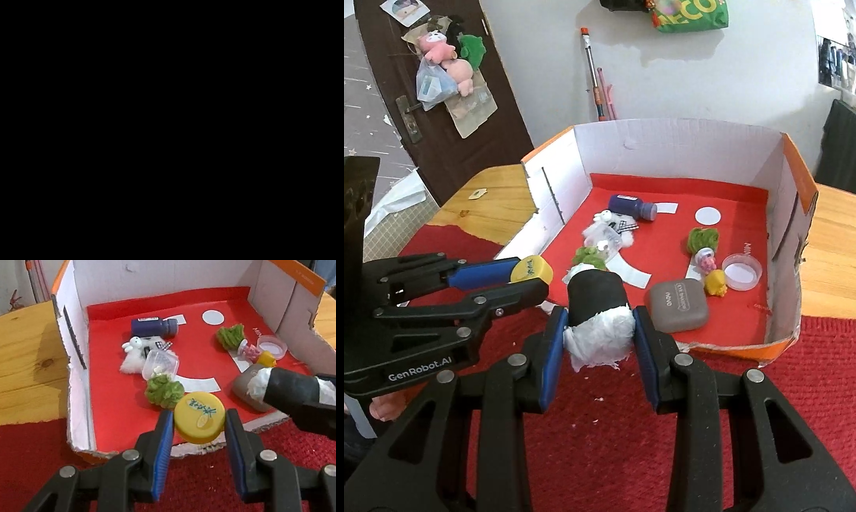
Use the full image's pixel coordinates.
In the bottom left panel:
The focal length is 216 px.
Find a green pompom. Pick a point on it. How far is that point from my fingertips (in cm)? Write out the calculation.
Where the fingertips would meet: at (198, 416), depth ~ 13.1 cm
Green pompom: at (164, 391), depth ~ 18.7 cm
Forward = object depth - fingertip depth = 18.7 - 13.1 = 5.6 cm
Right of the fingertips ~ -3.1 cm
Down from the fingertips ~ -0.7 cm
Distance = sqrt(forward**2 + right**2 + down**2) = sqrt(5.6**2 + (-3.1)**2 + (-0.7)**2) = 6.4 cm
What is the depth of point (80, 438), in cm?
13.9
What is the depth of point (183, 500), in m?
0.15
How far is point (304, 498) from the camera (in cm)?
6.3
